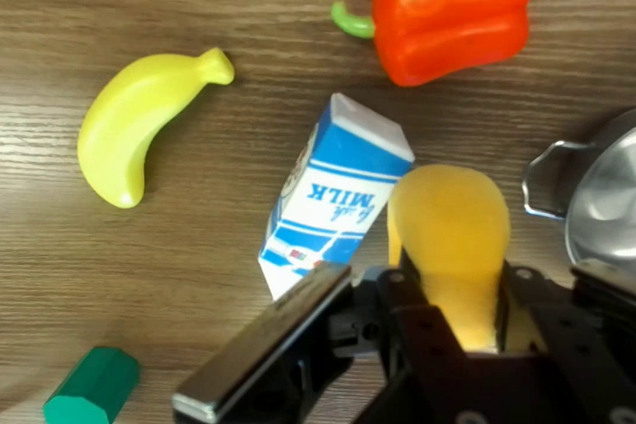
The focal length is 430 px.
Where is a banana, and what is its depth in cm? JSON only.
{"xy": [151, 90], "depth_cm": 19.7}
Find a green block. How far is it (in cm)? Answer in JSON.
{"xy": [90, 395], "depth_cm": 25.2}
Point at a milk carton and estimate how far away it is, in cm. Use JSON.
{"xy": [355, 159], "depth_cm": 17.9}
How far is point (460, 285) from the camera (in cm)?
13.3
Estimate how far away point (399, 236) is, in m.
0.15
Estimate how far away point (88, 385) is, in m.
0.26
